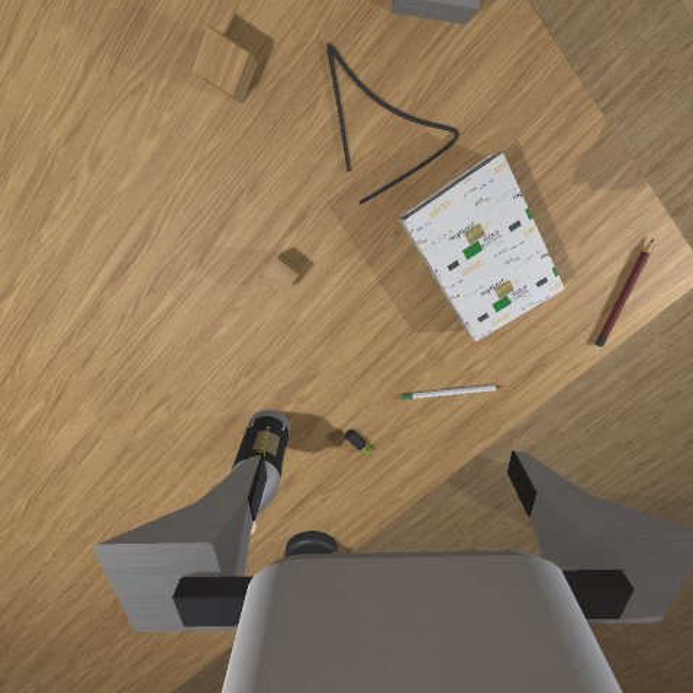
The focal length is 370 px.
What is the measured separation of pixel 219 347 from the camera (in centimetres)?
48.5

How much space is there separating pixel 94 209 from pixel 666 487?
2074mm

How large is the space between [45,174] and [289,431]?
409 mm

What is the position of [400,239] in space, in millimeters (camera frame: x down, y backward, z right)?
(-128, -429, 66)

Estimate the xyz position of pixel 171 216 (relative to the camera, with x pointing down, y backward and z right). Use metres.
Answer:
(-0.147, -0.416, -0.195)

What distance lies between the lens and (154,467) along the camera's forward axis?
56.8cm

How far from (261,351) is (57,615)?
67.4 cm

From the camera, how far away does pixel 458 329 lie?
0.480m

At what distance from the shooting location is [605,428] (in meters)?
1.361

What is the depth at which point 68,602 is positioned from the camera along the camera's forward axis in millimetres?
695

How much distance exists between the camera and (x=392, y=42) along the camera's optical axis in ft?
1.141

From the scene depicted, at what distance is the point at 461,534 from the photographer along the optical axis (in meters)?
1.586

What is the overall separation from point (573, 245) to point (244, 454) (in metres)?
0.472

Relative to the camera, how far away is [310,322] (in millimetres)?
472
